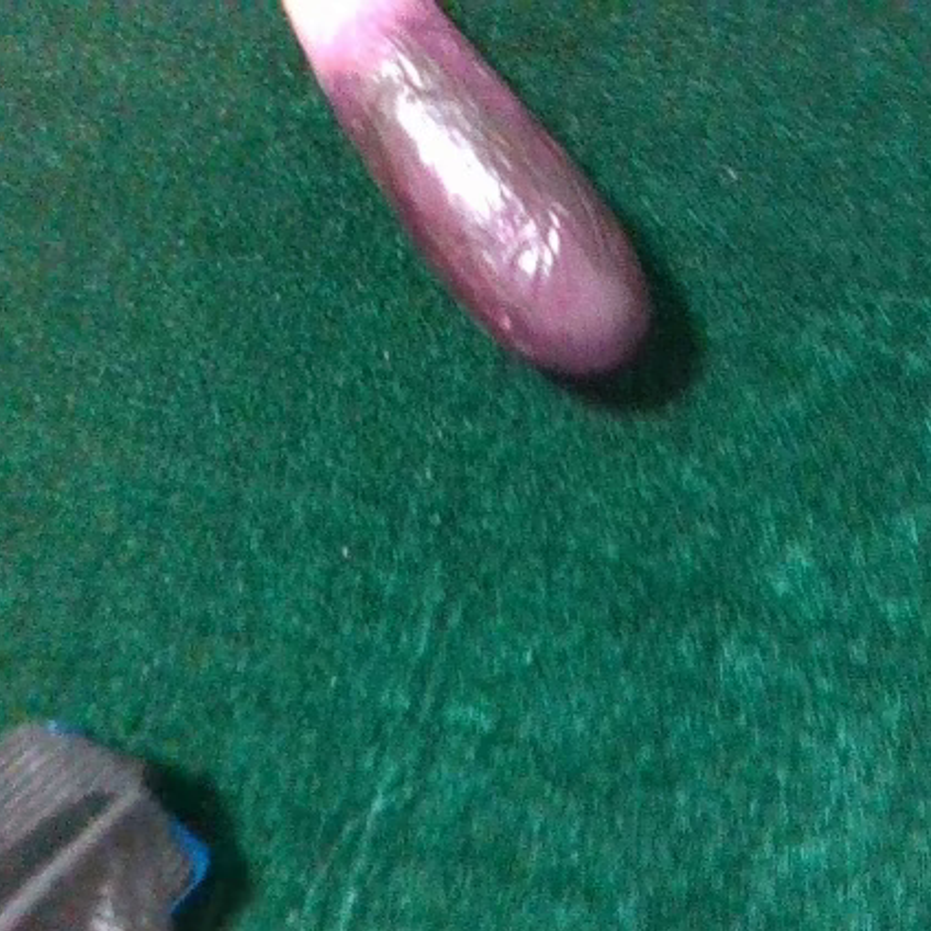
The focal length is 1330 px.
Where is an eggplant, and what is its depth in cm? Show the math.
Position in the image: (477, 196)
Edge pixels: (402, 220), (537, 121)
Size in the image = √((537 − 402)² + (220 − 121)²) = 167 px
True size ≈ 4.0 cm
Depth = focal length × true size / size in the image = 1330 × 4.0 / 167 = 31.9 cm
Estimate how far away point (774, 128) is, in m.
0.36
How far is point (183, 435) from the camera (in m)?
0.35
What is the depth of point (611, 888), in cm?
33.4
